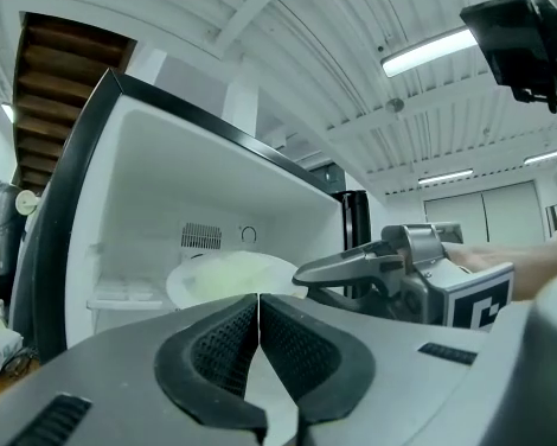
Comparing the spot at pixel (122, 233) and the spot at pixel (286, 358), the more distant object is the spot at pixel (122, 233).
Comparing the spot at pixel (266, 344) and the spot at pixel (318, 294), the smaller distance from the camera belongs to the spot at pixel (266, 344).
The spot at pixel (130, 348) appears at a camera distance of 4.6 cm.
